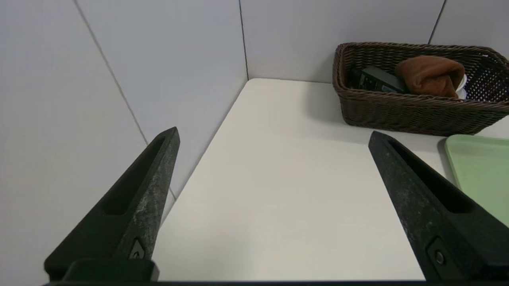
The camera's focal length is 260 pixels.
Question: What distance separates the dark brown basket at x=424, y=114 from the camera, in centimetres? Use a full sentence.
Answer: Looking through the camera, the dark brown basket at x=424, y=114 is about 43.3 centimetres away.

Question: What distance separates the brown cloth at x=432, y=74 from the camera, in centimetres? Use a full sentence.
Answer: Looking through the camera, the brown cloth at x=432, y=74 is about 41.0 centimetres away.

